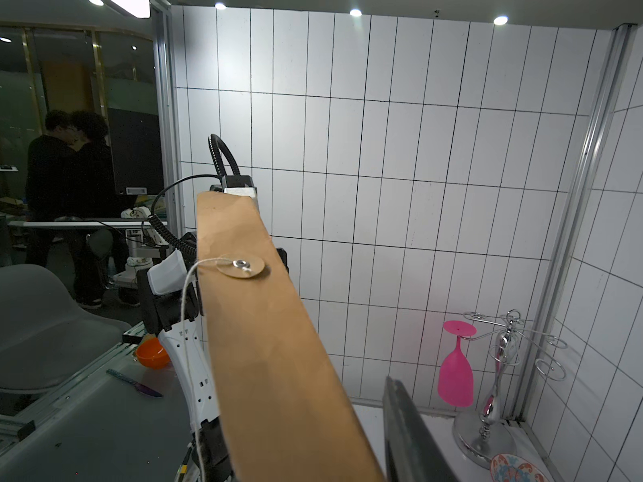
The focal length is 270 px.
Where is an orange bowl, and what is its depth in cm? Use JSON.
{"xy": [152, 355], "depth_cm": 81.5}
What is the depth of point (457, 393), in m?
0.64
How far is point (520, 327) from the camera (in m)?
0.76
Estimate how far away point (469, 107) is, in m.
0.64
